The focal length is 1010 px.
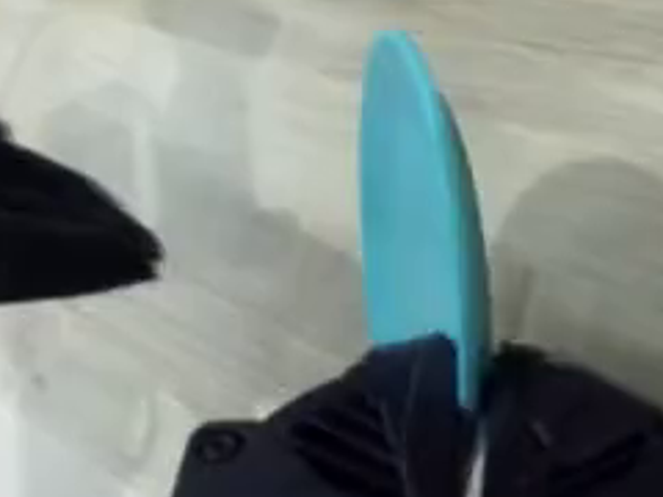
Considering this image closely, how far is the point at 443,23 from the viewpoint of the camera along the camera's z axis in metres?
0.379

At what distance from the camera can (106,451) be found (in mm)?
430

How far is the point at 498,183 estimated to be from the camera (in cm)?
34.6

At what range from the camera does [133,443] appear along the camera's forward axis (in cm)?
42.1

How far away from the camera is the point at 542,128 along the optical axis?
1.117 feet

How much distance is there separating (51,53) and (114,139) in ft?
0.252

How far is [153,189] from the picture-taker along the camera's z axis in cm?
45.3

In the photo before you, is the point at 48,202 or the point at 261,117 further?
the point at 261,117

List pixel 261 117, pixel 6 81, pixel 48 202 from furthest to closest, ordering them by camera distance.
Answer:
pixel 6 81 → pixel 261 117 → pixel 48 202

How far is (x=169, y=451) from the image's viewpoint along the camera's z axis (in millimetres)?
408

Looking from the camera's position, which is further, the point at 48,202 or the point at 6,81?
the point at 6,81

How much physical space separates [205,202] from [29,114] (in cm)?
13.9

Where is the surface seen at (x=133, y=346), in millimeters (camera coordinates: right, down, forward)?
(-81, 41, 435)

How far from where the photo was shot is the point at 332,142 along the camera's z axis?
0.397 metres

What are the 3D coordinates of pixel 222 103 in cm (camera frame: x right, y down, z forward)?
(-4.5, -6.1, 44.1)

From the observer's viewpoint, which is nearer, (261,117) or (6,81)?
(261,117)

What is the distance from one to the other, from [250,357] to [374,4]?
147 millimetres

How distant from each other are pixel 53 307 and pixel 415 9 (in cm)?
21.3

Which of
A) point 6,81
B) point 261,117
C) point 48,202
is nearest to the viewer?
point 48,202

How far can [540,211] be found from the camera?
333mm

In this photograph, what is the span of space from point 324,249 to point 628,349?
0.129 meters

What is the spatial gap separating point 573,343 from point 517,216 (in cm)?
5.0

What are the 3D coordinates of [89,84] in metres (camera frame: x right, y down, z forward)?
(-0.112, -0.077, 0.499)
